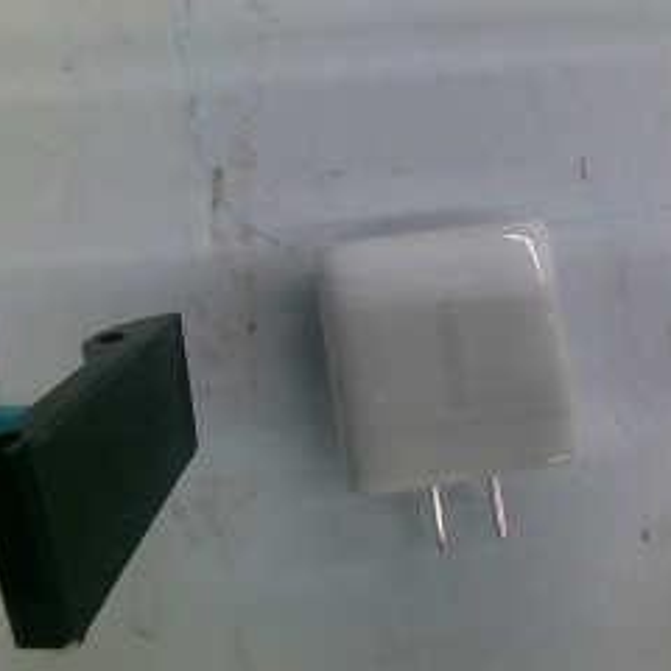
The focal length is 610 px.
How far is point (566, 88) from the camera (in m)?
0.144
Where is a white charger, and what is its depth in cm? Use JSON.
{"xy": [437, 297], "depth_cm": 12.2}
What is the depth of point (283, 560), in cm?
13.8
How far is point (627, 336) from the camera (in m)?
0.142
